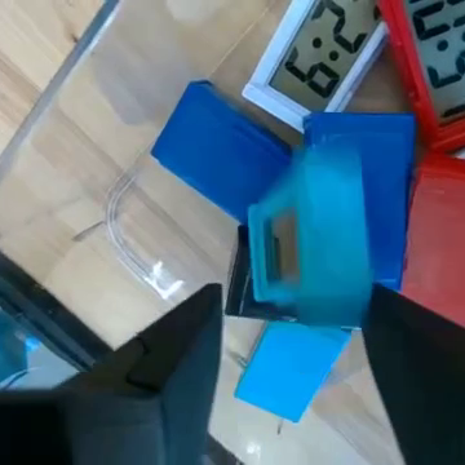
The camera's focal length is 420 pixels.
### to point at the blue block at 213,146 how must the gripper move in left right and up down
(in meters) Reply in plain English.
Getting the TCP in line with the blue block at 213,146 takes 0.027 metres left and 0.029 metres up.

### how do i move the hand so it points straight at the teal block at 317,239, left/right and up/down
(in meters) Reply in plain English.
The end effector points straight at the teal block at 317,239 after shifting 0.004 metres right and 0.017 metres up.

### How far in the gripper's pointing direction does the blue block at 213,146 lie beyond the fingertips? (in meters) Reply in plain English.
The forward distance from the fingertips along the tool axis to the blue block at 213,146 is 0.067 metres.

